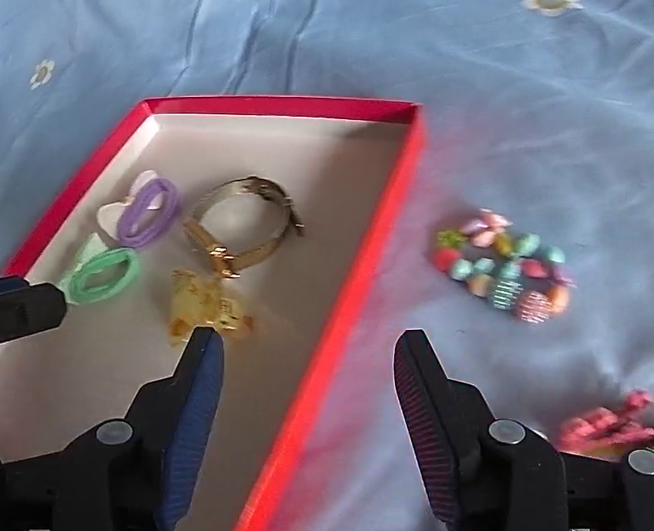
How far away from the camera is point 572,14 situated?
0.263 metres

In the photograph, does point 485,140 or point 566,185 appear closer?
point 566,185

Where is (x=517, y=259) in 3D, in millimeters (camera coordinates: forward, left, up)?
(195, -81, 1)

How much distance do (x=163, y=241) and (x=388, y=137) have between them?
13.7cm

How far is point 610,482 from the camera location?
6.9 cm

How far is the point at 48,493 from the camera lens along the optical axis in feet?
0.216

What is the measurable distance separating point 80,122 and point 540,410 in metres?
0.447

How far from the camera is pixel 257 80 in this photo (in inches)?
13.79

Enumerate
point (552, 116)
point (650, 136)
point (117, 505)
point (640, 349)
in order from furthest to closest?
point (552, 116) → point (650, 136) → point (640, 349) → point (117, 505)

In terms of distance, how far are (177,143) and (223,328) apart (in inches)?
6.25

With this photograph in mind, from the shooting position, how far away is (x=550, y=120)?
8.74 inches

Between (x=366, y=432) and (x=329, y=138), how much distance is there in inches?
6.53

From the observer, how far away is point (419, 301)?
7.99 inches

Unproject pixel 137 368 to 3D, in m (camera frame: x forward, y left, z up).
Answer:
(0.218, 0.090, -0.051)

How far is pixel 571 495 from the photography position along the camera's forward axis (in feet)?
0.224

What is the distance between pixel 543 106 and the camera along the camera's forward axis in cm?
22.7

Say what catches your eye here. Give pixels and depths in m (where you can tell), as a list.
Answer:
- green tie (101, 278)
- pink clip (610, 428): 0.139 m
- coloured bead bracelet (508, 274)

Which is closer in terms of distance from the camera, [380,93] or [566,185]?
[566,185]
